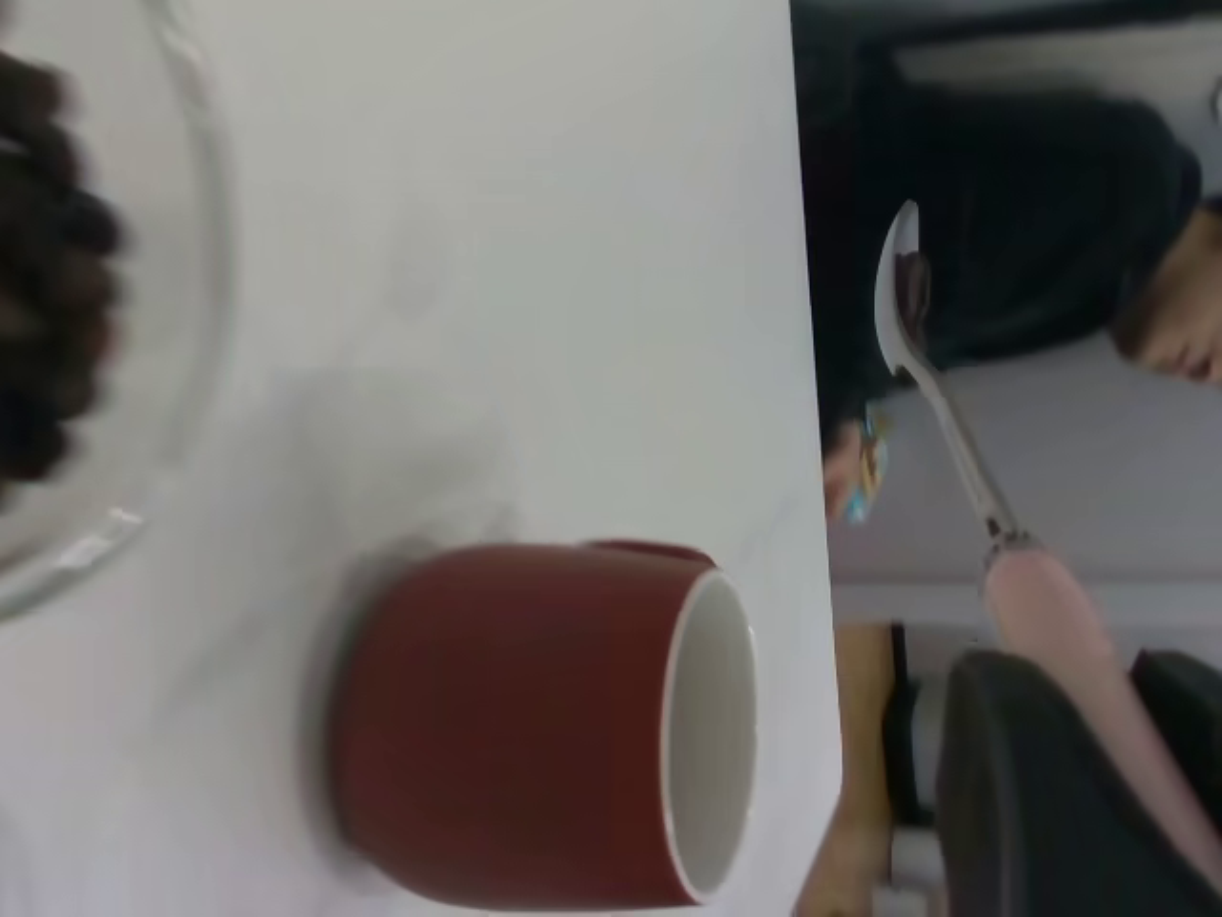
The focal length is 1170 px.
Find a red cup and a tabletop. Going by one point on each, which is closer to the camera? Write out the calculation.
Red cup: pixel (535, 734), depth ≈ 26.0 cm
Tabletop: pixel (499, 251), depth ≈ 37.7 cm
Depths: 26.0 < 37.7
Answer: red cup
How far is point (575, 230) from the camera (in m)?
0.434
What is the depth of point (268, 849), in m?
0.267
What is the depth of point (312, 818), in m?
0.281
